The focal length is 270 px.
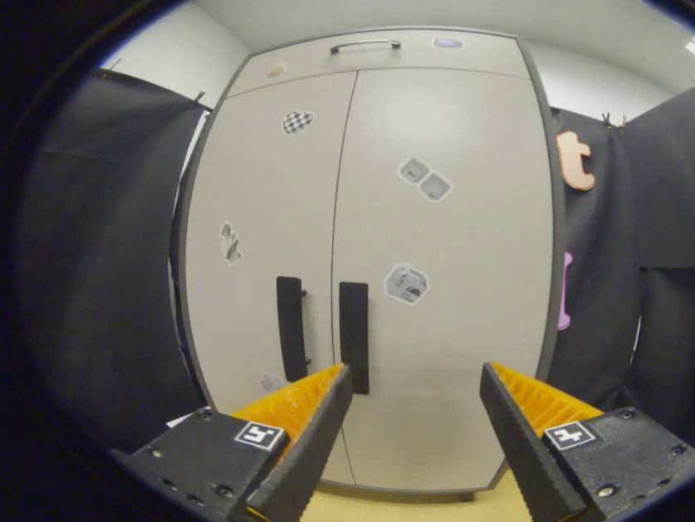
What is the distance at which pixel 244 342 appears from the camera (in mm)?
341

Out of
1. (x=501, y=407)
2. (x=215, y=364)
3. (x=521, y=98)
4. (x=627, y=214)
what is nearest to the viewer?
(x=501, y=407)

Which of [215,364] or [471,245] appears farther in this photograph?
[215,364]

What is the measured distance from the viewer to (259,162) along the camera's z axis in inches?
13.32

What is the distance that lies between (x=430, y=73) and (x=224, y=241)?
0.39 meters

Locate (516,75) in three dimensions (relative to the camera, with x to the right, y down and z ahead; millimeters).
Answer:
(216, -313, 236)

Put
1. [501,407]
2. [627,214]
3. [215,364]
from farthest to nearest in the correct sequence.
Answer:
[627,214], [215,364], [501,407]

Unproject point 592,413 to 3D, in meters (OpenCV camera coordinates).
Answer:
(0.089, 0.070, 0.053)

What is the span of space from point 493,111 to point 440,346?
1.097 feet

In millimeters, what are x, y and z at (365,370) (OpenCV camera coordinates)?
(13, 131, 263)

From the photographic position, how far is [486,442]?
24.7cm

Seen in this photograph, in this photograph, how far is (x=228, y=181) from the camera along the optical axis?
1.155 ft

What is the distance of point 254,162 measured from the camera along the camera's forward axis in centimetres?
34.1

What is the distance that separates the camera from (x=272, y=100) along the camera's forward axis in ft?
1.13

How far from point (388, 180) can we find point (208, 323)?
1.114 feet

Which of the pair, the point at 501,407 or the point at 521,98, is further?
the point at 521,98

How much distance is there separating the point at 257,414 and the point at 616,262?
1.05m

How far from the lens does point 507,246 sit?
9.73 inches

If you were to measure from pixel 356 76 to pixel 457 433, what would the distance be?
0.58 m

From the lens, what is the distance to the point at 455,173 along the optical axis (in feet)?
0.87

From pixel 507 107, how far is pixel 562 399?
36.0 cm

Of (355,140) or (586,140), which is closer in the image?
(355,140)

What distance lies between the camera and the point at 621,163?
0.55 metres
